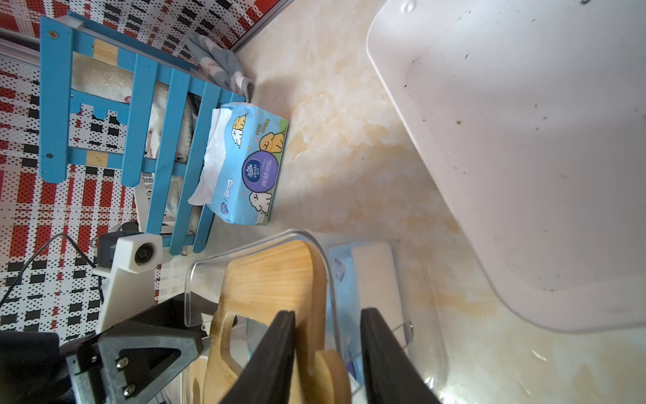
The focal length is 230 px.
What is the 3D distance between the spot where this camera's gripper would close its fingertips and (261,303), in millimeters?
45

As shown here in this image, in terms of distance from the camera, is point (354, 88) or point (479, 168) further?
point (354, 88)

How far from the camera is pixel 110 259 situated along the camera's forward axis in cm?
21.5

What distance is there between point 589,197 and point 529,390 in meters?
0.10

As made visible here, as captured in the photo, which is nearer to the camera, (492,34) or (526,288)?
(526,288)

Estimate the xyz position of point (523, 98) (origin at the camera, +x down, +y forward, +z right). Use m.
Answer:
(-0.057, 0.139, 0.122)

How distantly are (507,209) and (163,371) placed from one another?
0.28 meters

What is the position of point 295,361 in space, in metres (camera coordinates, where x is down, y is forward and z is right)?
(0.057, 0.085, -0.011)

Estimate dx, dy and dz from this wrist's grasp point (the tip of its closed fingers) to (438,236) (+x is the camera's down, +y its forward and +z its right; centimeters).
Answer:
(-2.5, 7.1, 8.2)

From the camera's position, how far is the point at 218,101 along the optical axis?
0.35m

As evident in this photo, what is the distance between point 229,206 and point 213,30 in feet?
1.36

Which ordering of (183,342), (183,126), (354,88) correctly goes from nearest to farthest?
(183,342) < (354,88) < (183,126)

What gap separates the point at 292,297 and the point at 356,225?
0.419 ft

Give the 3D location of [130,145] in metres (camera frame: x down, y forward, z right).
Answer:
(-0.068, 0.311, -0.269)

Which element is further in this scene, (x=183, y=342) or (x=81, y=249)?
(x=81, y=249)

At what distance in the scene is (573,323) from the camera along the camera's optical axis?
118 mm

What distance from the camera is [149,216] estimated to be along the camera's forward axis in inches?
14.54

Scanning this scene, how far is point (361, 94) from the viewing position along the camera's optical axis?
22.5 centimetres

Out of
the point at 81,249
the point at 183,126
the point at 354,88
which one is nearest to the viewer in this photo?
the point at 354,88

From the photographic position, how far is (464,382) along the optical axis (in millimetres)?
148

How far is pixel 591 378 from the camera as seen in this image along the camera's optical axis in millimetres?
113

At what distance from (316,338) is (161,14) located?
24.57 inches

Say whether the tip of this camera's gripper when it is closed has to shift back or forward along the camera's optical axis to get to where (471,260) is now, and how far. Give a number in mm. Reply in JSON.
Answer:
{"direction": "forward", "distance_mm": 56}

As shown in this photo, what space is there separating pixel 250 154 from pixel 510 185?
245 millimetres

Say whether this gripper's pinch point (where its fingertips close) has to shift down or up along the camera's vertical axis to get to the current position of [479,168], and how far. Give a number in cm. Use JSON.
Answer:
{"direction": "up", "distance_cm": 6.9}

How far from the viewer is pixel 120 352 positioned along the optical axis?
186 millimetres

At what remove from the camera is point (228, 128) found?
11.12 inches
